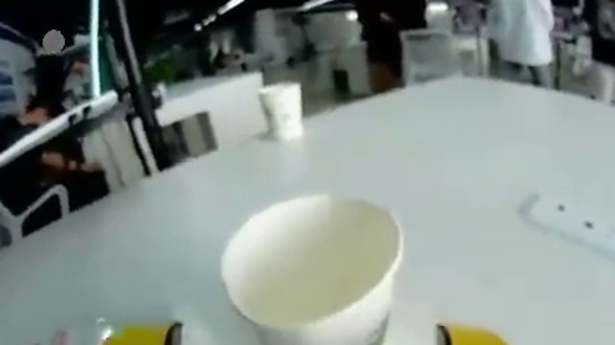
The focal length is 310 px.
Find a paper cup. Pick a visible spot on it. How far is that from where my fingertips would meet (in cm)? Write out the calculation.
Where the fingertips would meet: pixel (329, 317), depth ≈ 12.8 cm
Paper cup: pixel (280, 99), depth ≈ 46.9 cm
Ahead = object depth - fingertip depth = 46.9 - 12.8 = 34.1 cm
Right of the fingertips ≈ -4.7 cm
Down from the fingertips ≈ -19.5 cm
Straight-line distance = sqrt(ahead^2 + right^2 + down^2) = sqrt(34.1^2 + (-4.7)^2 + (-19.5)^2) = 39.6 cm
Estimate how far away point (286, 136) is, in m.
0.50
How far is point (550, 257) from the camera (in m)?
0.17
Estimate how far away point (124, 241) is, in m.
0.30
